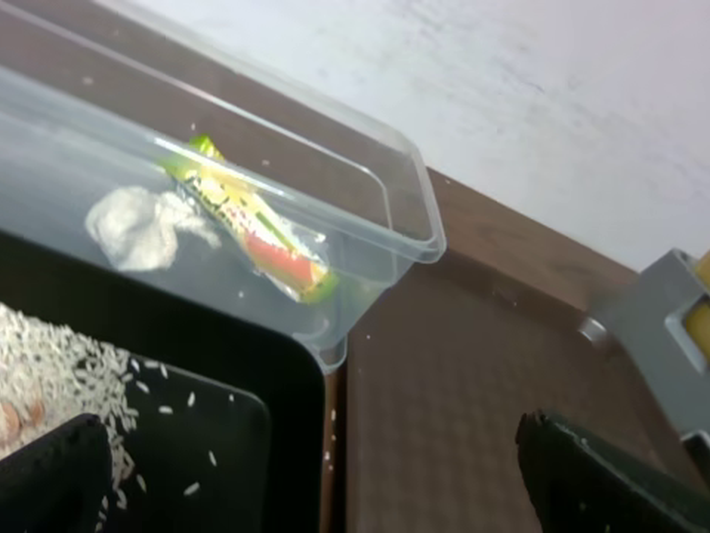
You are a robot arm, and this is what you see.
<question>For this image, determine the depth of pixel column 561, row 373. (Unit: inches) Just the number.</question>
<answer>17</answer>
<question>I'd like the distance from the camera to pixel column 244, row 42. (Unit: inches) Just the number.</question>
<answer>21</answer>
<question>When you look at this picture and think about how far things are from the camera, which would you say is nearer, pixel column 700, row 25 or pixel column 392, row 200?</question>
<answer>pixel column 392, row 200</answer>
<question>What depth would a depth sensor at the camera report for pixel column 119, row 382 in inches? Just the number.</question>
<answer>8</answer>
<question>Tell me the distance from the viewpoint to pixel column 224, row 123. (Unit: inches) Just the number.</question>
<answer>13</answer>
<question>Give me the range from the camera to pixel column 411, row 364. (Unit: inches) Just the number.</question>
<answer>13</answer>
